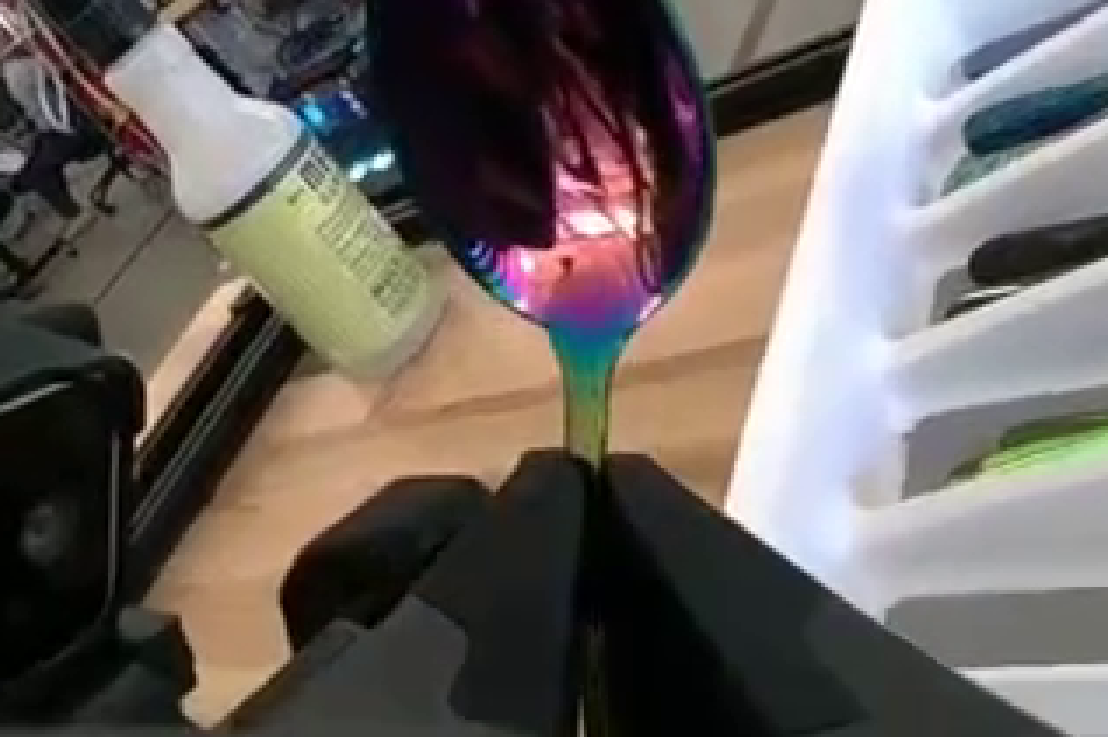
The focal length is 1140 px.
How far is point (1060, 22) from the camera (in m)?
0.397
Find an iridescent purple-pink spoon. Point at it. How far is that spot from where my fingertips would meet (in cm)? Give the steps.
Where the fingertips would meet: at (598, 500), depth ≈ 10.9 cm
Iridescent purple-pink spoon: at (536, 82), depth ≈ 10.8 cm
Forward = object depth − fingertip depth = 10.8 − 10.9 = -0.1 cm
Right of the fingertips ≈ -0.6 cm
Down from the fingertips ≈ -4.0 cm
Straight-line distance = √(forward² + right² + down²) = √((-0.1)² + (-0.6)² + (-4.0)²) = 4.0 cm
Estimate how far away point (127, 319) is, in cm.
437.0
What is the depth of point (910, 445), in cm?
31.1
